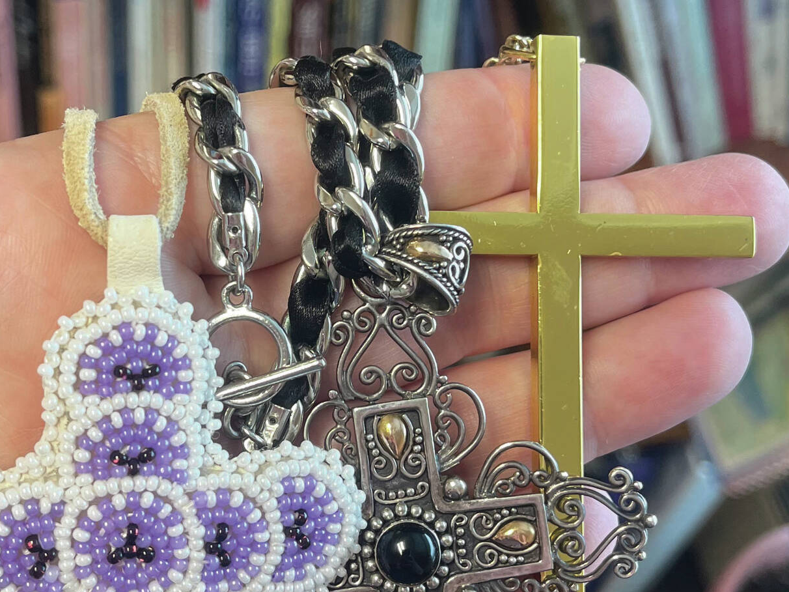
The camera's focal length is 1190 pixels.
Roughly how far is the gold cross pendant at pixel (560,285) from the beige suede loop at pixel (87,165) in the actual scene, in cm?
5.9 centimetres

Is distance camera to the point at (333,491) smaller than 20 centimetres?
yes

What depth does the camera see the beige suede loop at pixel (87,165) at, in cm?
13.8 centimetres

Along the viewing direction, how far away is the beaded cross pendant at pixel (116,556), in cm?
13.0 centimetres

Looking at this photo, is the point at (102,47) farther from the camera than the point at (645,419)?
yes

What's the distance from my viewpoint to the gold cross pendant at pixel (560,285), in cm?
14.6 centimetres

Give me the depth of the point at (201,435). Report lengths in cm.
13.2 centimetres

